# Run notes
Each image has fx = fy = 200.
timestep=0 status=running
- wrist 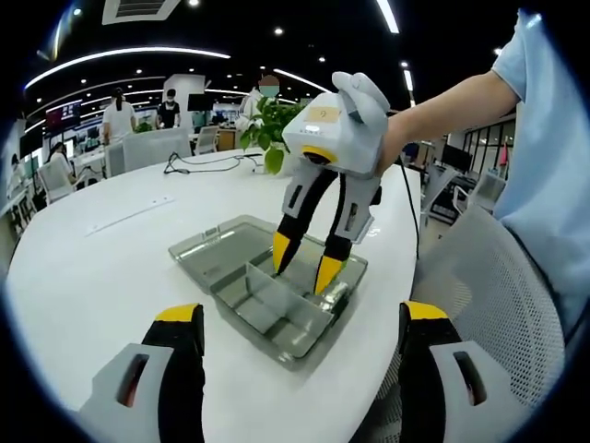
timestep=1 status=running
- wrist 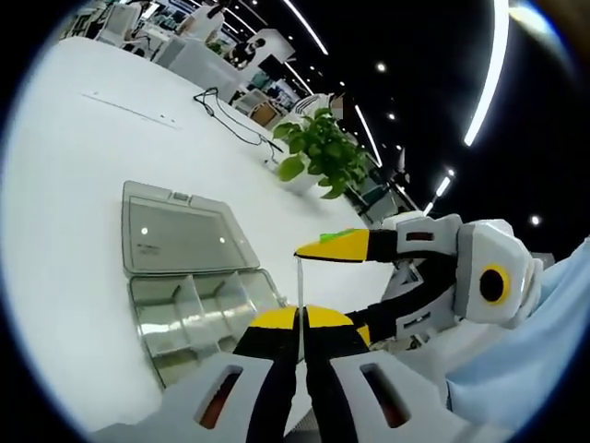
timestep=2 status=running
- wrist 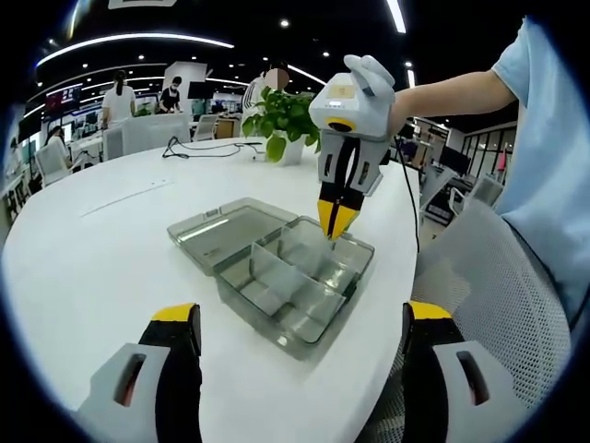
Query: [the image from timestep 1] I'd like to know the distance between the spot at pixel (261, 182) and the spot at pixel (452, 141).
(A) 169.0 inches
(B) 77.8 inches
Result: (A)
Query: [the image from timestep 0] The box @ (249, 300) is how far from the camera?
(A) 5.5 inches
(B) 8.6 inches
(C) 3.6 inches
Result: (B)
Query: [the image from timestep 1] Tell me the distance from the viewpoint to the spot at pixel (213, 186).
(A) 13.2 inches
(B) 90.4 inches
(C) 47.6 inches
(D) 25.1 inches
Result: (A)
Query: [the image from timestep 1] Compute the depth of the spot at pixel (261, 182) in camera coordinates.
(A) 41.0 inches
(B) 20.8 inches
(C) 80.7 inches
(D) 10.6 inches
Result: (B)
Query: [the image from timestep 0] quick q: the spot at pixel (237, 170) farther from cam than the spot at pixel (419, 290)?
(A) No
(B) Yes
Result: (B)
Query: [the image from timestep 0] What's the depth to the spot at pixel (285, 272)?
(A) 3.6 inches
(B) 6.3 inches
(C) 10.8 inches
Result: (C)
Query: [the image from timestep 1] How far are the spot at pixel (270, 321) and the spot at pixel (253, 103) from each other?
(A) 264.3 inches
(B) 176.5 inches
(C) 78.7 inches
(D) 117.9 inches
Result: (D)
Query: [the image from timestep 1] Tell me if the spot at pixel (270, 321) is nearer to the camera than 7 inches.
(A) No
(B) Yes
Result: (B)
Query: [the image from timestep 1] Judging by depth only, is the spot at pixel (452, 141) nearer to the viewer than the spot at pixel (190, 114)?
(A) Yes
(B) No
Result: (B)
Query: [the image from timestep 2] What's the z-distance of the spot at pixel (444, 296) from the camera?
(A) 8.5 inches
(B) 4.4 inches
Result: (A)
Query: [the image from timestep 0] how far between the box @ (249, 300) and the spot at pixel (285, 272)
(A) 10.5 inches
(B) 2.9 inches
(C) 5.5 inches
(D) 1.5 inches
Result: (B)
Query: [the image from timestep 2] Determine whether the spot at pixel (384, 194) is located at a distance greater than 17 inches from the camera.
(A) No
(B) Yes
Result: (B)
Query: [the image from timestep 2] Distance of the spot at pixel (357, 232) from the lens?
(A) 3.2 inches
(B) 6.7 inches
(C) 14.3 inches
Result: (C)
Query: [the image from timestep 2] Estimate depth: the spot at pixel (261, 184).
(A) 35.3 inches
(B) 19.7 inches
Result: (B)
